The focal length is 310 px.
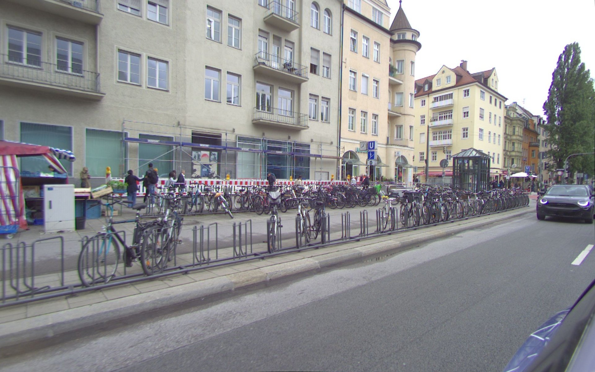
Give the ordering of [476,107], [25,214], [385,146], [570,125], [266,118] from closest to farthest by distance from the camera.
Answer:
[25,214], [266,118], [385,146], [476,107], [570,125]

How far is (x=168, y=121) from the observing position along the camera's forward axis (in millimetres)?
19179

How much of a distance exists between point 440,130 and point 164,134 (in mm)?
52981

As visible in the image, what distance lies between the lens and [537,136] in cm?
7843

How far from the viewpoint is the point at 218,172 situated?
70.7 feet

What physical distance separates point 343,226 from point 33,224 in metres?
8.72

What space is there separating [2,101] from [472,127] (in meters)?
58.6

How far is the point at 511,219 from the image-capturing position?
41.5 ft

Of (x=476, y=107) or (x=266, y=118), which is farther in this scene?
(x=476, y=107)

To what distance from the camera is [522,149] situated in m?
65.8

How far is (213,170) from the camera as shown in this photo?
2119 cm

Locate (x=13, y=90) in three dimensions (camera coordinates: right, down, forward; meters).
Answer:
(-13.23, -4.20, 14.52)

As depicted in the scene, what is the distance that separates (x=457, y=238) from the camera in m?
8.13

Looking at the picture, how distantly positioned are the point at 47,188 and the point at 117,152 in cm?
1097

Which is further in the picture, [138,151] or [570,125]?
[570,125]

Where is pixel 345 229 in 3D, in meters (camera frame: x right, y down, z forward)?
(1.58, 1.36, 9.27)

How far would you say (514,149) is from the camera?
2560 inches

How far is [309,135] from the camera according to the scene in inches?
1062

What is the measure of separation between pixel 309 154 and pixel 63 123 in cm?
1649

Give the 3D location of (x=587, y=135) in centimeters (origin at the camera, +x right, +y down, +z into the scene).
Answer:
(6064, -945, 6354)

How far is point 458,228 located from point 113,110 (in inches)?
701

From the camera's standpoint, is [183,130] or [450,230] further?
[183,130]

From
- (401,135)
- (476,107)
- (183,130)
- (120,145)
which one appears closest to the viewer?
(120,145)
